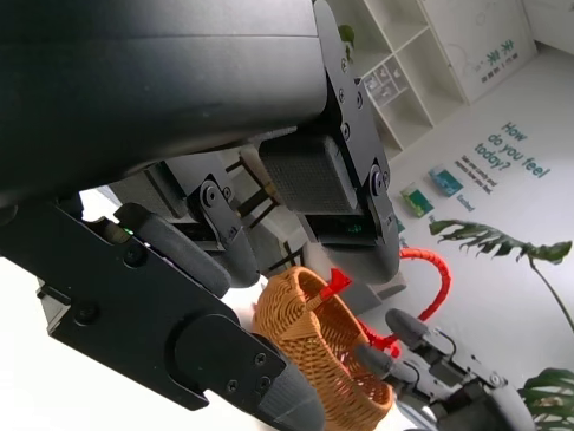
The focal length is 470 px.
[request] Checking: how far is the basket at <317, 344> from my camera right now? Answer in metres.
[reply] 0.44 meters
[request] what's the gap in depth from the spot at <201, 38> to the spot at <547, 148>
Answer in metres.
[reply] 3.17 meters
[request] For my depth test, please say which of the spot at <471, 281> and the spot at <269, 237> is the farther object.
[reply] the spot at <269, 237>
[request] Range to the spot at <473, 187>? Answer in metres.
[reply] 3.47 meters
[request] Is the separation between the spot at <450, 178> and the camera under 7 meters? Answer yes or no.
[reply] yes
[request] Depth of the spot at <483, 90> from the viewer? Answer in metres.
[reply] 4.01 meters
